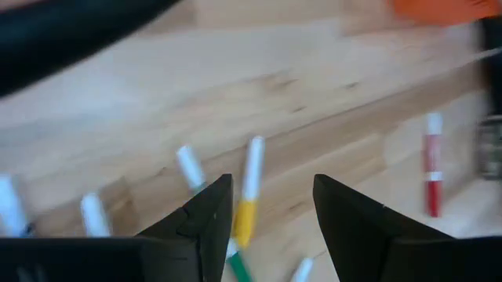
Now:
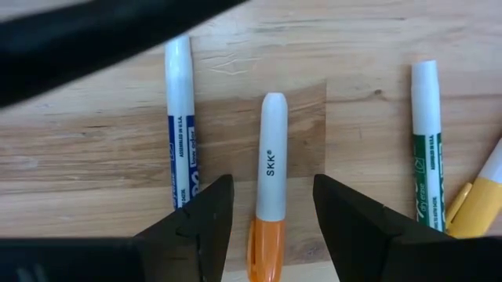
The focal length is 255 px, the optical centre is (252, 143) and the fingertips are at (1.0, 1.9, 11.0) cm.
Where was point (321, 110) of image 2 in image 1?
[128, 193]
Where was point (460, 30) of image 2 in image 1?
[194, 126]
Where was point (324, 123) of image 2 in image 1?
[131, 201]
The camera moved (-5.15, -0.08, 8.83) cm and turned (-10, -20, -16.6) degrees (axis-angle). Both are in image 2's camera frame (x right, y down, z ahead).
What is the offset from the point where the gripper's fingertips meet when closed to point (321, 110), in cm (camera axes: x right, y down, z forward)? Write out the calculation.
In image 1: (128, 193)
Lens distortion: small
Corrected for the turn = (128, 193) rotated by (10, 20, 16.6) degrees = (223, 124)
Disparity in x = 223 - 321 = -98 px
Pixels from centre = 223 - 252 = -29 px
Depth = (focal length * move right - pixels from centre * move ahead) / disparity = (255 * (-5.15) - (-29) * 8.83) / (-98) = (-1313.25 - (-256.07)) / (-98) = -1057.18 / (-98) = 10.8 cm
Right of the camera = (x - centre x) * depth / focal length = (321 - 252) * 10.8 / 255 = 2.9 cm
Down from the camera = (y - centre y) * depth / focal length = (110 - 143) * 10.8 / 255 = -1.4 cm
From the fingertips = (right, down, depth) - fingertips = (2.9, -1.4, 10.8) - (1.0, 1.9, 11.0) = (1.9, -3.3, -0.2) cm
Between the fingers? no
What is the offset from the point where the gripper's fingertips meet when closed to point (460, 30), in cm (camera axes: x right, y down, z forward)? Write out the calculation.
In image 1: (194, 126)
Lens distortion: small
Corrected for the turn = (194, 126) rotated by (10, 20, 16.6) degrees = (297, 78)
Disparity in x = 297 - 460 = -163 px
Pixels from centre = 297 - 252 = 45 px
Depth = (focal length * move right - pixels from centre * move ahead) / disparity = (255 * (-5.15) - 45 * 8.83) / (-163) = (-1313.25 - 397.35) / (-163) = -1710.6 / (-163) = 10.5 cm
Right of the camera = (x - centre x) * depth / focal length = (460 - 252) * 10.5 / 255 = 8.6 cm
Down from the camera = (y - centre y) * depth / focal length = (30 - 143) * 10.5 / 255 = -4.7 cm
From the fingertips = (right, down, depth) - fingertips = (8.6, -4.7, 10.5) - (1.0, 1.9, 11.0) = (7.6, -6.6, -0.5) cm
Between the fingers? no
